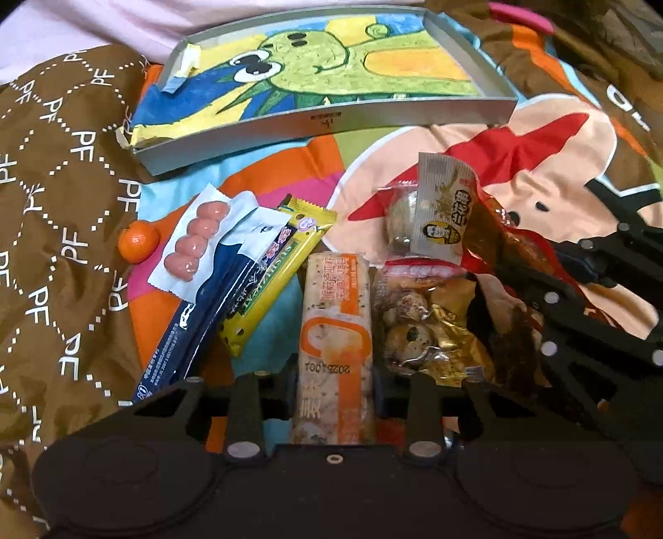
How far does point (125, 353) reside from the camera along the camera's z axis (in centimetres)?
18.5

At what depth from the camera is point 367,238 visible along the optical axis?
0.776ft

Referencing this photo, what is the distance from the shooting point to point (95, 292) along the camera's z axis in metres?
0.182

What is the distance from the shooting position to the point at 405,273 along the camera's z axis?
0.212 meters

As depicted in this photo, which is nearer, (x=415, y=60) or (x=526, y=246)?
(x=526, y=246)

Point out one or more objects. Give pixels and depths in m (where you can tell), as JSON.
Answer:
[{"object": "orange-and-white snack bar", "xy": [335, 331], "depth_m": 0.141}, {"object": "pink sausage pack", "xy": [197, 245], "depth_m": 0.195}, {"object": "brown cushion", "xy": [54, 207]}, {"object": "yellow bar", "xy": [274, 277], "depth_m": 0.190}, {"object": "silver tray", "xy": [331, 120], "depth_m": 0.224}, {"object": "mandarin", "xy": [138, 241], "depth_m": 0.204}]

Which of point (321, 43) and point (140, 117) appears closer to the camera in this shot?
point (140, 117)

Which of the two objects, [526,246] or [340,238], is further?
[340,238]

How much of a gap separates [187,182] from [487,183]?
267mm

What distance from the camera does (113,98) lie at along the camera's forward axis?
0.215 metres

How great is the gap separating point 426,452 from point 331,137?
0.807 ft

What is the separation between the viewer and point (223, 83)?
0.278m

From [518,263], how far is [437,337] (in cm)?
6.5

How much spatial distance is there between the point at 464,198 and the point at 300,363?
122 mm

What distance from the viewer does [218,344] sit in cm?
19.3

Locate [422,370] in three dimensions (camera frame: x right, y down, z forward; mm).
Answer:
(49, 47, 165)

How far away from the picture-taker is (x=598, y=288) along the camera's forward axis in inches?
6.62

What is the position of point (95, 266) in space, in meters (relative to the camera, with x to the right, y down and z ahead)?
(-0.193, -0.016, 0.195)
